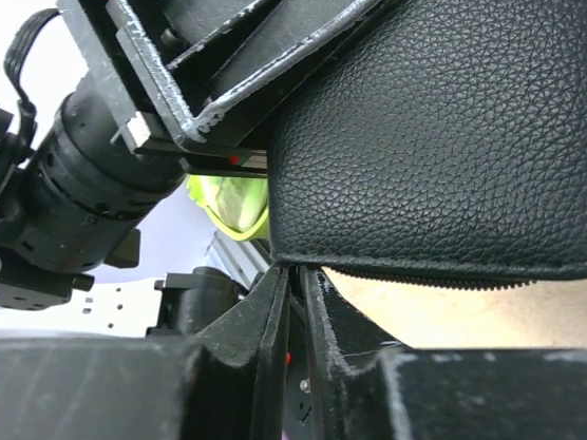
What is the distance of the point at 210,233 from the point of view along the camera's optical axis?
2.411 feet

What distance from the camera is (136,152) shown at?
0.434 feet

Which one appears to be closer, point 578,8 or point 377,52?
point 578,8

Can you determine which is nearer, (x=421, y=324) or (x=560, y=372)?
(x=560, y=372)

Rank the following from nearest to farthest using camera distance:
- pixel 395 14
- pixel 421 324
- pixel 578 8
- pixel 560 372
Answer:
pixel 560 372, pixel 578 8, pixel 395 14, pixel 421 324

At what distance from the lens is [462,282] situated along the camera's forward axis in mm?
113

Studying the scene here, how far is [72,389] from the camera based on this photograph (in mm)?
32

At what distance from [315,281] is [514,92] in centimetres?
7.2

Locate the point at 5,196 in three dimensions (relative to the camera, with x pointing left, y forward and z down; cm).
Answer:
(13.5, 19.5, -1.1)

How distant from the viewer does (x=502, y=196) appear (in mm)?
104

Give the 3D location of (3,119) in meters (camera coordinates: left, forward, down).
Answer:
(0.129, 0.184, -0.044)

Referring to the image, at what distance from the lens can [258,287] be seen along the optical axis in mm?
116

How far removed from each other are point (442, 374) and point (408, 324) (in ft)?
1.10

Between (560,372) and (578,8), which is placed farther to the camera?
(578,8)

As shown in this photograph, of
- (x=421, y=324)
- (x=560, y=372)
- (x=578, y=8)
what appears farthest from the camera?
(x=421, y=324)

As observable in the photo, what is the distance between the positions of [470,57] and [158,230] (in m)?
0.65

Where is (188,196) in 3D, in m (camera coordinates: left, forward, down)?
(0.175, 0.694, -0.039)

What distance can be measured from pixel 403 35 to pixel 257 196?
337 mm

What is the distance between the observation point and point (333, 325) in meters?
0.09

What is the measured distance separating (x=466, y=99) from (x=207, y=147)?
77 mm

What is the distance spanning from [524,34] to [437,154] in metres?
0.04

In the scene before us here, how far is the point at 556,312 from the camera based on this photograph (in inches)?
10.08

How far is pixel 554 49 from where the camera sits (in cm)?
10.0
